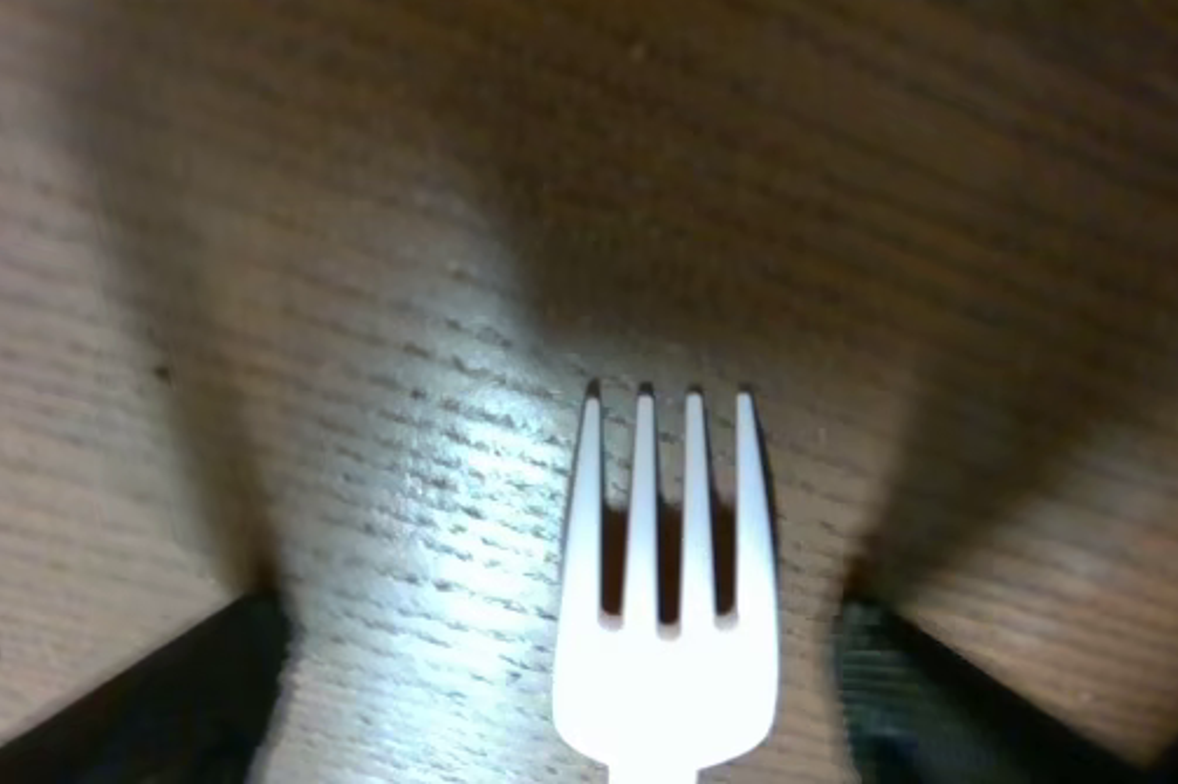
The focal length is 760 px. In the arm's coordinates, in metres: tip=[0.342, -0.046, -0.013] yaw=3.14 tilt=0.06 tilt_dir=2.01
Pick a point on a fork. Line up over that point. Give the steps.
Fork: at (666, 689)
Going straight down, the gripper lands at: (541, 633)
Error right in the image ≈ 0.014 m
Error up in the image ≈ 0.003 m
Image right, in the arm's axes = (cos(yaw), sin(yaw)) = (cos(3.14), sin(3.14)) = (-1.000, 0.002)
Image up, in the arm's axes = (-sin(yaw), cos(yaw)) = (-0.002, -1.000)
Move = error right · image right + error up · image up = 0.014 · (-1.000, 0.002) + 0.003 · (-0.002, -1.000) = (-0.014, -0.003) m
New position = tip + move = (0.342, -0.046) + (-0.014, -0.003) = (0.328, -0.049) m
Length of the move = √((-0.014)² + (-0.003)²) = 0.014 m
Lined up before moving (within 0.02 m)? 0.014 < 0.02, so yes
